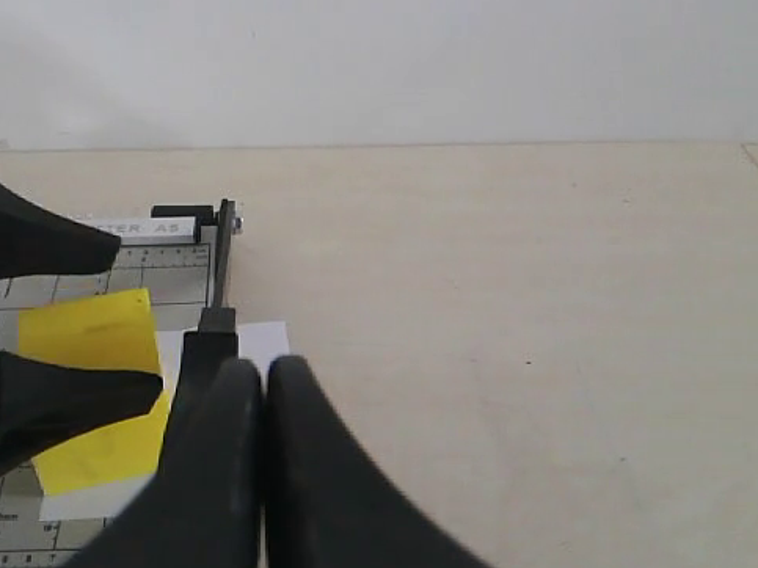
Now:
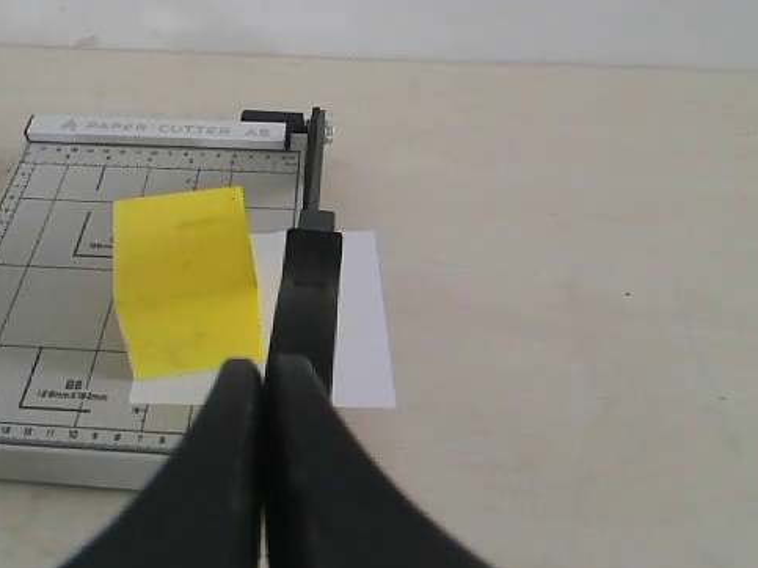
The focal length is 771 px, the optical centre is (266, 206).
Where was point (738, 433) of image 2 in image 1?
[640, 492]
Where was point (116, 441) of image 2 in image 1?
[28, 563]
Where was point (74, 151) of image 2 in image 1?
out of view
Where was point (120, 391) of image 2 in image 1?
[30, 509]
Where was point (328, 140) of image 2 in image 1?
[237, 231]
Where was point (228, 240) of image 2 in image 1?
[134, 343]
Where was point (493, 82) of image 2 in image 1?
[393, 164]
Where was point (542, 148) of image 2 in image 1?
[441, 225]
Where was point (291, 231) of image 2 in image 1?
[188, 334]
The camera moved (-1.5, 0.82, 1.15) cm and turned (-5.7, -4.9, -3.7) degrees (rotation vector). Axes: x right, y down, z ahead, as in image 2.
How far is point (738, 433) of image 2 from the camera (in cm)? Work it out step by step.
In image 1: (640, 492)
Lens distortion: small
Without the rotation = (640, 492) rotated by (5.7, 4.9, 3.7) degrees = (693, 444)
Disparity in x = 693 − 738 = -45 px
Pixels from centre = 693 − 266 = 427 px
Depth = (focal length × move right − pixels from centre × move ahead) ÷ disparity = (771 × (-1.5) − 427 × 1.15) ÷ (-45) = (-1156.5 − 491.05) ÷ (-45) = -1647.55 ÷ (-45) = 36.6 cm
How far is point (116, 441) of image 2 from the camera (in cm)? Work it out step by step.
In image 1: (28, 563)
Lens distortion: small
Without the rotation = (28, 563) rotated by (5.7, 4.9, 3.7) degrees = (87, 454)
Disparity in x = 87 − 116 = -29 px
Pixels from centre = 87 − 266 = -179 px
Depth = (focal length × move right − pixels from centre × move ahead) ÷ disparity = (771 × (-1.5) − (-179) × 1.15) ÷ (-29) = (-1156.5 − (-205.85)) ÷ (-29) = -950.65 ÷ (-29) = 32.8 cm
